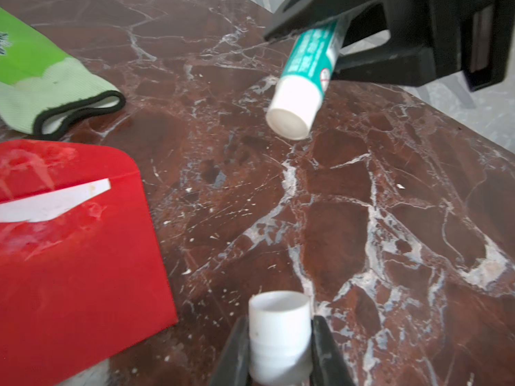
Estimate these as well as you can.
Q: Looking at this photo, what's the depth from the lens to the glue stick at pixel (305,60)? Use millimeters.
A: I'd estimate 105 mm.
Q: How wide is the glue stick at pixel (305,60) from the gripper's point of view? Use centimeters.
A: About 2.2 cm.
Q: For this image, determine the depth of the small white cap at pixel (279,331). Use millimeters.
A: I'd estimate 67 mm.
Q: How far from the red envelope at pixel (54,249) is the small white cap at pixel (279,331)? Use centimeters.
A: Looks like 14.9 cm.
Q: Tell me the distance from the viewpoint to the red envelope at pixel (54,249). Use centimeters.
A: Depth: 13.5 cm.
